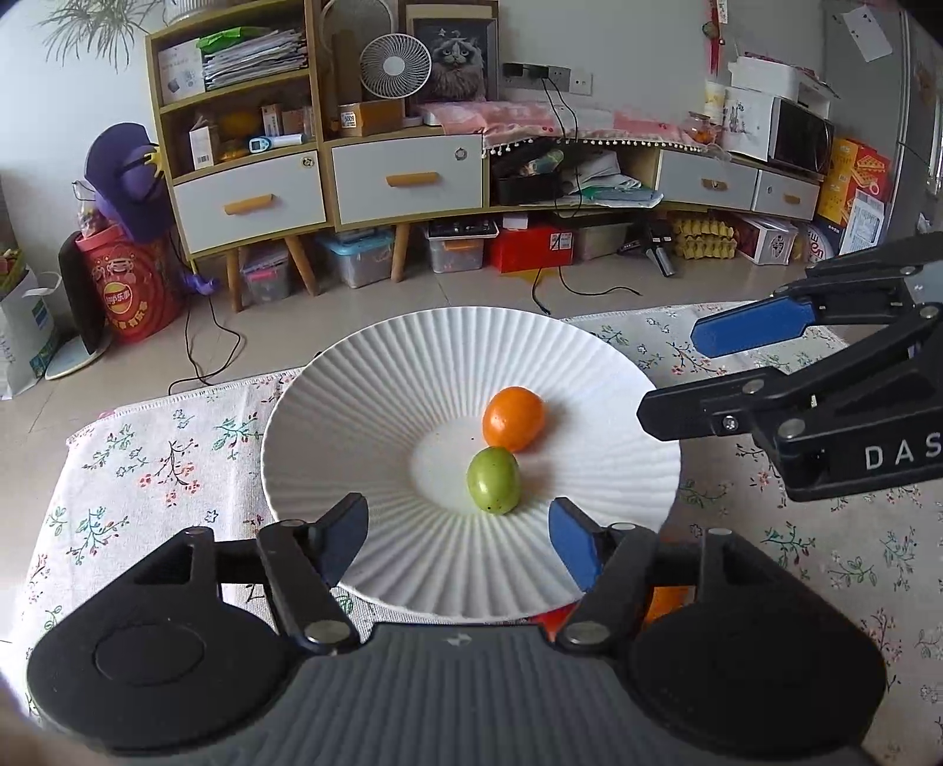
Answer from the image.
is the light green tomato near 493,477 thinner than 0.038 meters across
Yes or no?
Yes
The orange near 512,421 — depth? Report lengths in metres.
0.230 meters
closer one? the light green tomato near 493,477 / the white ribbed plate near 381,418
The light green tomato
